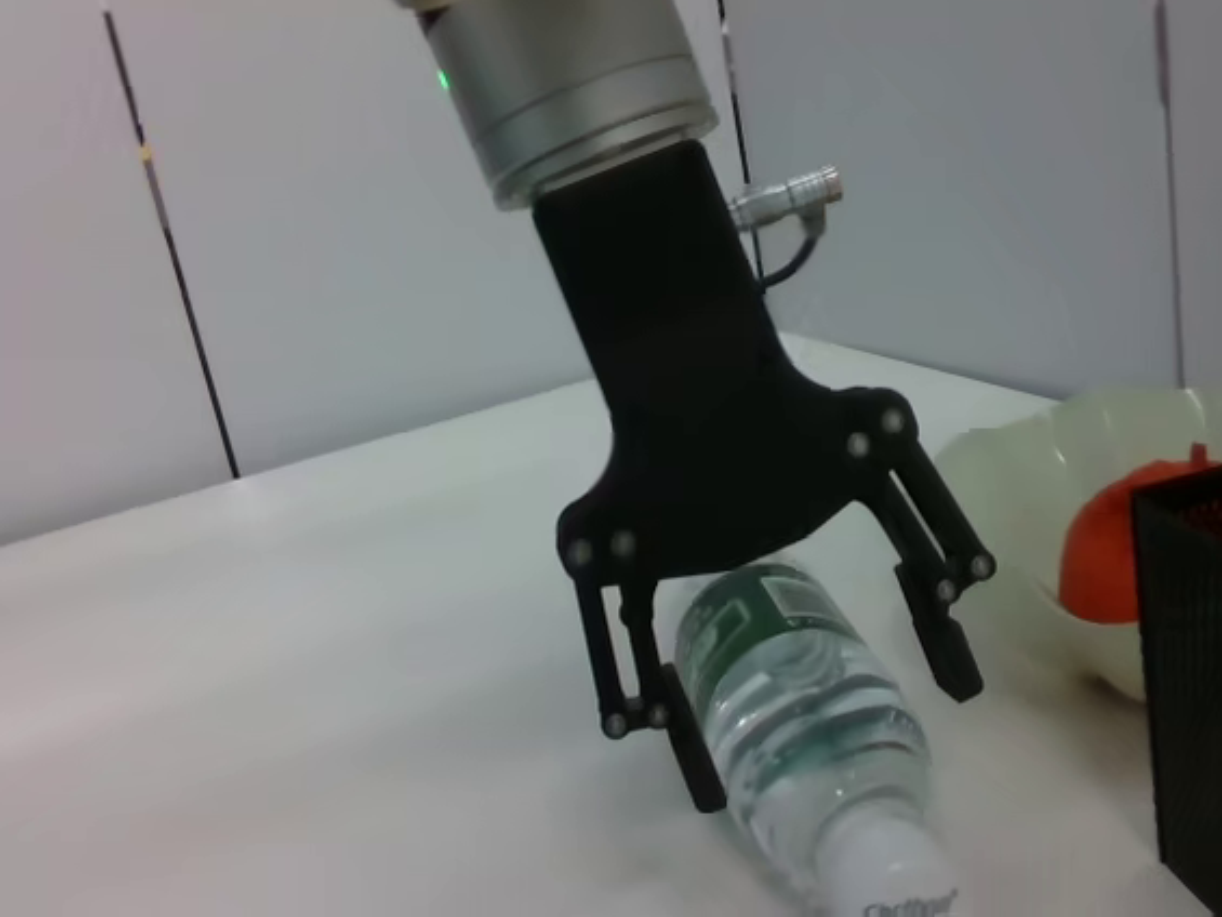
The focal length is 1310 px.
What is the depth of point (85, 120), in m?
0.801
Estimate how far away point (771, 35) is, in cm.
91.0
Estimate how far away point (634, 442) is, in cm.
31.3
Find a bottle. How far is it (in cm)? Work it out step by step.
Location: (820, 725)
Edges: (726, 786), (915, 717)
Apparent size = sqrt((915 - 726)^2 + (786 - 717)^2) = 201 px
Real size: about 5.5 cm
Distance from the camera = focal length * real size / apparent size = 1310 * 5.5 / 201 = 35.8 cm
